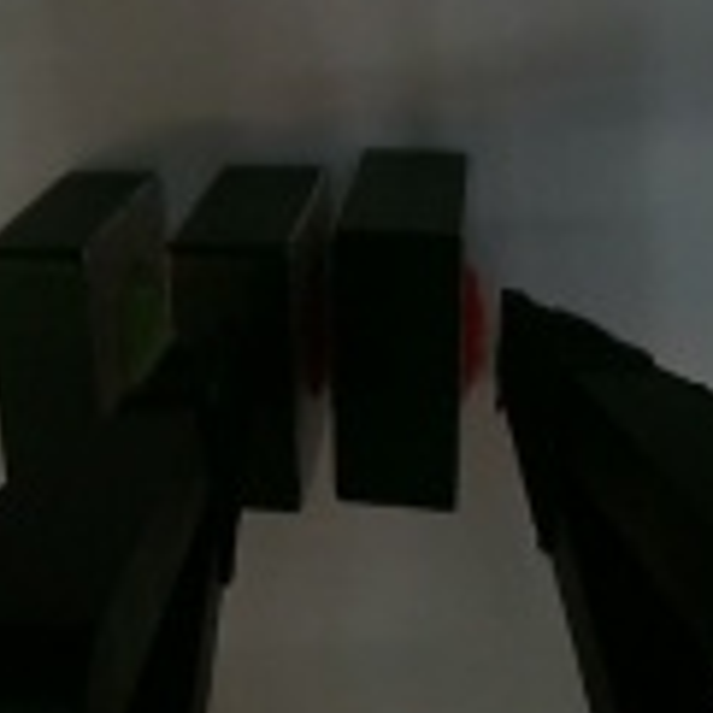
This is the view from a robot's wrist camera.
### If you stretched a string from the spot at (692, 462) straight to the spot at (615, 103), how long would it be?
3 inches

### Find the depth of the spot at (8, 132).
7 inches

### Is the spot at (61, 533) at a shallower depth than the spot at (615, 103)?
Yes

### depth of the spot at (303, 639)
9 inches

